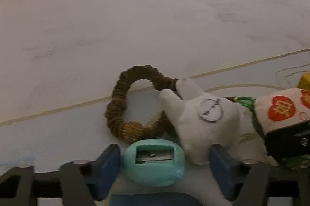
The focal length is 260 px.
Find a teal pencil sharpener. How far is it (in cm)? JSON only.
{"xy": [152, 164], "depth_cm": 14.6}
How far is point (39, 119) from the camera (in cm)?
18.6
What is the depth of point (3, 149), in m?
0.16
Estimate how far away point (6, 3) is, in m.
0.34
